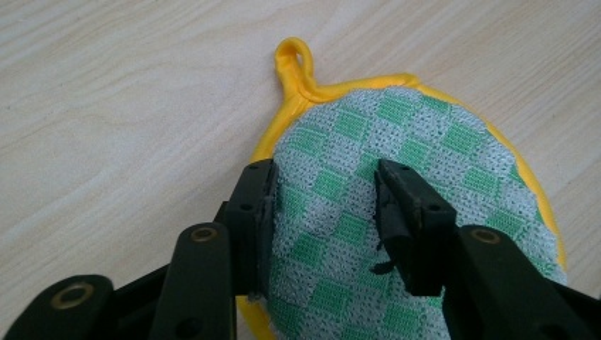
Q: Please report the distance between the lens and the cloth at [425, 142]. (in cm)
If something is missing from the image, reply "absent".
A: About 10.8 cm
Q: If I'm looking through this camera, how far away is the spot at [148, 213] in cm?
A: About 12.6 cm
